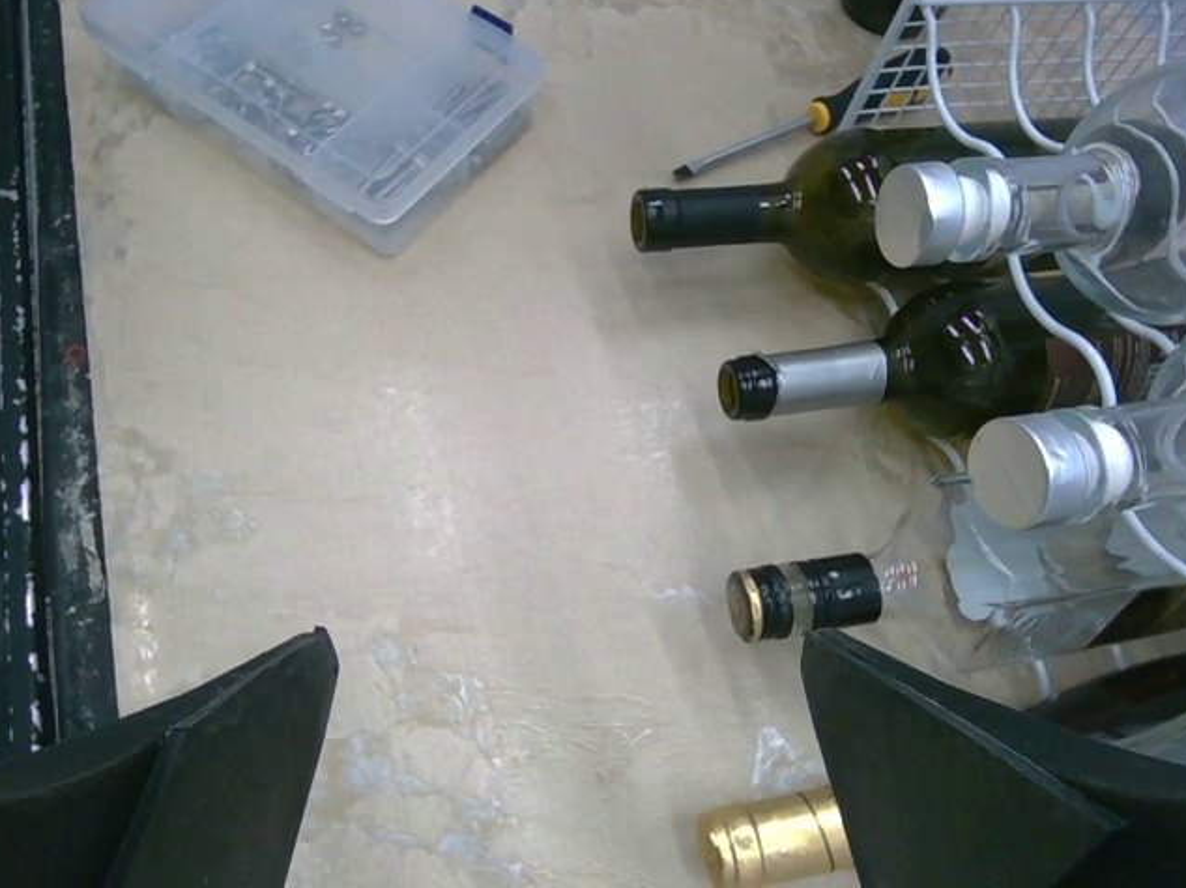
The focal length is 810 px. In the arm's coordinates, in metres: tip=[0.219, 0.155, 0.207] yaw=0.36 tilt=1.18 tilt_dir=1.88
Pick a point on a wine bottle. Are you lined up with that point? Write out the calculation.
Wine bottle: pixel (966, 363)
Going straight down, the gripper lands at: (511, 749)
Error right in the image ≈ 0.191 m
Error up in the image ≈ 0.153 m
Image right, in the arm's axes = (cos(yaw), sin(yaw)) = (cos(0.36), sin(0.36)) = (0.936, 0.352)
Image up, in the arm's axes = (-sin(yaw), cos(yaw)) = (-0.352, 0.936)
Move = error right × image right + error up × image up = 0.191 × (0.936, 0.352) + 0.153 × (-0.352, 0.936) = (0.125, 0.210) m
New position = tip + move = (0.219, 0.155) + (0.125, 0.210) = (0.344, 0.365) m
Distance to move = √(0.125² + 0.210²) = 0.244 m
Lined up (within 0.02 m)? 0.244 ≥ 0.02, so no
